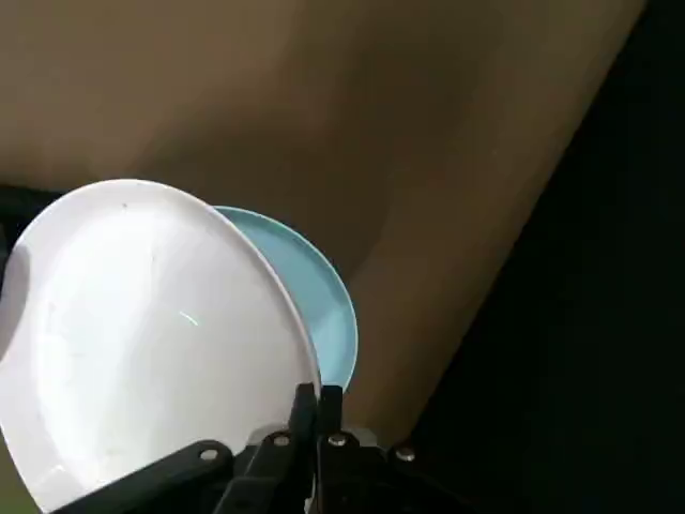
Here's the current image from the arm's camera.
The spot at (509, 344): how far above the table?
The spot at (509, 344) is 3.0 inches above the table.
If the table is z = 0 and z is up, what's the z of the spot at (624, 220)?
Relative to the table, the height of the spot at (624, 220) is 4.8 inches.
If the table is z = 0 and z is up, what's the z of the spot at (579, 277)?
Measured up from the table, the spot at (579, 277) is at 4.4 inches.
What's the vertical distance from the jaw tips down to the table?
The tool tip's height over the table is 8.1 inches.
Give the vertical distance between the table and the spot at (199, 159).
Measured up from the table, the spot at (199, 159) is at 0.0 inches.
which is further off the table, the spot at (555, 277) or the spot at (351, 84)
The one that's higher is the spot at (555, 277).
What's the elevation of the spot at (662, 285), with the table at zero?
Relative to the table, the height of the spot at (662, 285) is 7.6 inches.
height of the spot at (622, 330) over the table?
Measured up from the table, the spot at (622, 330) is at 7.4 inches.
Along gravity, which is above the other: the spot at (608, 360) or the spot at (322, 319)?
The one that's higher is the spot at (608, 360).
